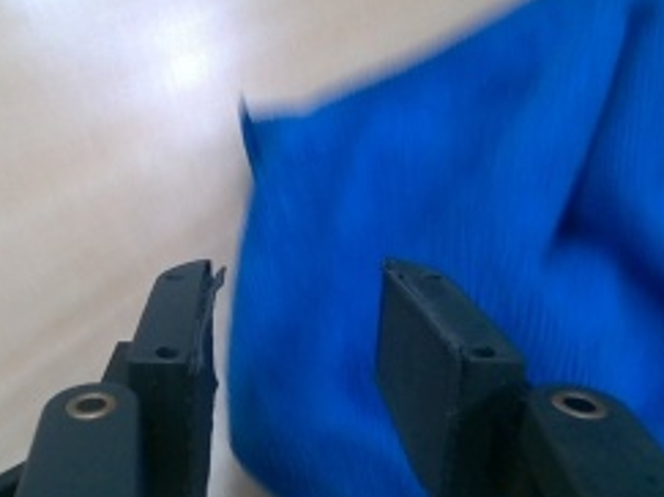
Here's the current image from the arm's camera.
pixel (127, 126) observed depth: 203mm
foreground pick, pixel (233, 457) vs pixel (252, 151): Pixel (233, 457)
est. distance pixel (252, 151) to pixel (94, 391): 136mm
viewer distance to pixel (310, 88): 224mm
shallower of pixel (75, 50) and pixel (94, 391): Pixel (94, 391)
